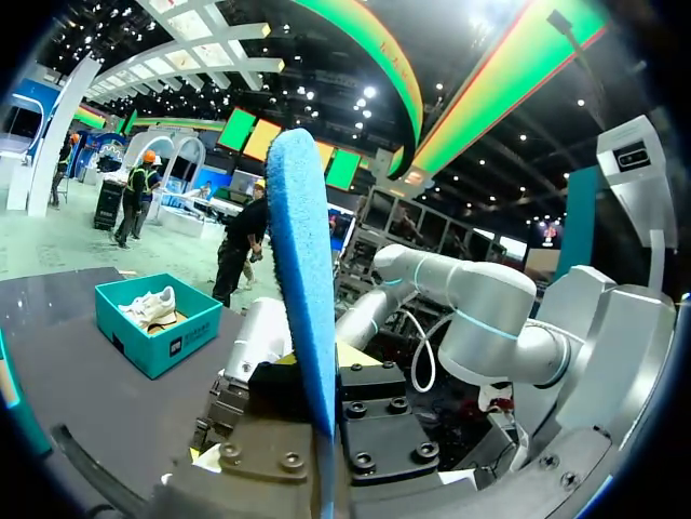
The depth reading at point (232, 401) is 0.30 m.
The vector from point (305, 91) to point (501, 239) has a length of 6.70 m.
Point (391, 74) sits 2.87 m from the camera.
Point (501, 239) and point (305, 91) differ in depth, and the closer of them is point (305, 91).
